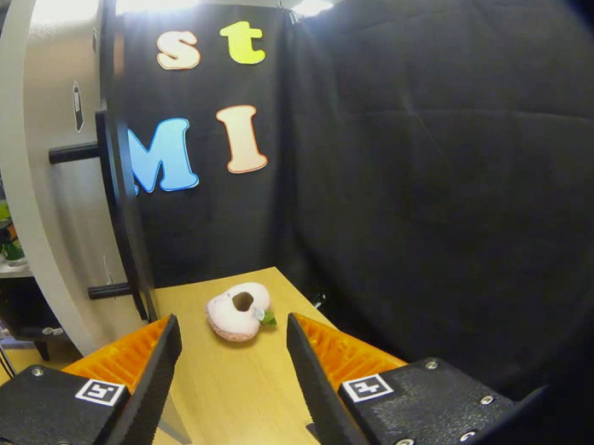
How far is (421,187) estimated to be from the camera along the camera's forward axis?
0.839 metres

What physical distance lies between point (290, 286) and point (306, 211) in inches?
15.96

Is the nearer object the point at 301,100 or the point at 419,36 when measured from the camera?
the point at 419,36

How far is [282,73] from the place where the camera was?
42.98 inches

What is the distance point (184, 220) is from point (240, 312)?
19.54 inches

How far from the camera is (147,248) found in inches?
35.42

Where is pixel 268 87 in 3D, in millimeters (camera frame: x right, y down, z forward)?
(-98, -675, 1065)

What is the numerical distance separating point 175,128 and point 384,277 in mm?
1019

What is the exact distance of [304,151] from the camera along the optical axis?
1.123m

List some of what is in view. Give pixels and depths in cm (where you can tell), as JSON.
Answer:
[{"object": "light wooden counter", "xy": [229, 402], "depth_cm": 45.3}, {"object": "open grey cabinet door", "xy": [43, 167]}]

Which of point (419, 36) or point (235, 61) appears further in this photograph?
point (235, 61)

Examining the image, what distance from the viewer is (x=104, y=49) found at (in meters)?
0.249

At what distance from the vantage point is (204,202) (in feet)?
3.231

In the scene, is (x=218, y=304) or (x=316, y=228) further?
(x=316, y=228)

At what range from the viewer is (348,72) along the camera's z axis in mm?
907

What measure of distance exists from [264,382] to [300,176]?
2.970ft

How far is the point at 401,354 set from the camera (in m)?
0.957

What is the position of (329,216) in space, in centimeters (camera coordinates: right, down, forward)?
(13.6, -2.7, 111.1)
